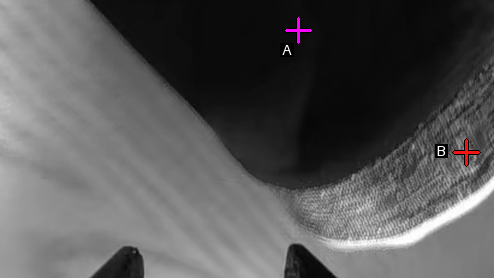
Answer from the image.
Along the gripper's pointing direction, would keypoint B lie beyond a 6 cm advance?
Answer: nope
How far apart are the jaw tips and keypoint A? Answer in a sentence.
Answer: I estimate 7.8 cm.
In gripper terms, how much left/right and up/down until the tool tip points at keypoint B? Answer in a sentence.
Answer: Adjust 8.1 cm to the right and 1.3 cm up.
